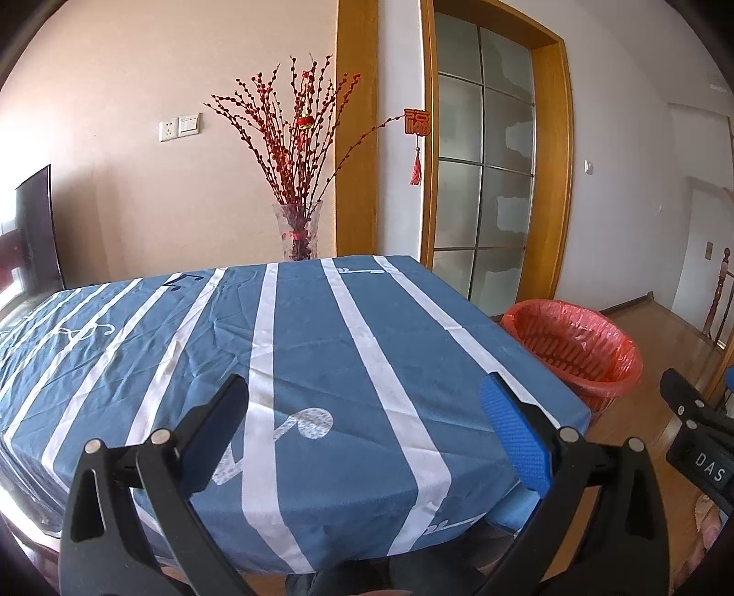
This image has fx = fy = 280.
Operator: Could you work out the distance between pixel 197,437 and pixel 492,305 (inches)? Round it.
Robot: 80 inches.
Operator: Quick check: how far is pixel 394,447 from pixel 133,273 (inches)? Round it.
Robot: 49 inches.
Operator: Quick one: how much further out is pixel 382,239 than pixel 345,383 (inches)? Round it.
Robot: 33 inches.
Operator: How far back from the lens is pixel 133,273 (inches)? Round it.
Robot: 35 inches.
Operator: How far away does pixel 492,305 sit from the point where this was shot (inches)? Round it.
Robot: 73 inches.
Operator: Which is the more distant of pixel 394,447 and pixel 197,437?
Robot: Pixel 394,447.
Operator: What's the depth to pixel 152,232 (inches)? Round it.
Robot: 34 inches.
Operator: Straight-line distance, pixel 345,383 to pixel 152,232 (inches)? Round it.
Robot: 42 inches.
